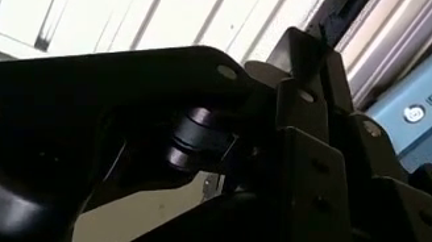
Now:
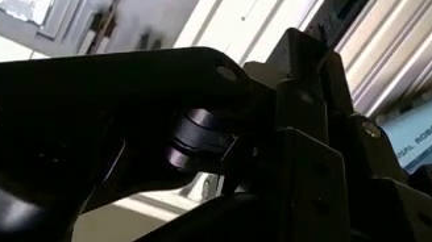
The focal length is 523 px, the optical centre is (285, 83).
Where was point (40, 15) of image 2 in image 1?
out of view
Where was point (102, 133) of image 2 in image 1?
on the gripper
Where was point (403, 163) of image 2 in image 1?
out of view
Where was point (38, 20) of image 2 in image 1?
out of view
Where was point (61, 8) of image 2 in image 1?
out of view
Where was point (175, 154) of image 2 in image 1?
on the gripper
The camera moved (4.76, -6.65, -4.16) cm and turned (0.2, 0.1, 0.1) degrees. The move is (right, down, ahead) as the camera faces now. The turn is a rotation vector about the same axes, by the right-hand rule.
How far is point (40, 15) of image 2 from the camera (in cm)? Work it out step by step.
Match in image 1: out of view, so can't triangulate
Estimated depth ≈ 35.2 cm
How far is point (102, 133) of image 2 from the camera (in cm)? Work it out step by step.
Match in image 1: it moves with the camera, so can't triangulate
Estimated depth ≈ 8.1 cm
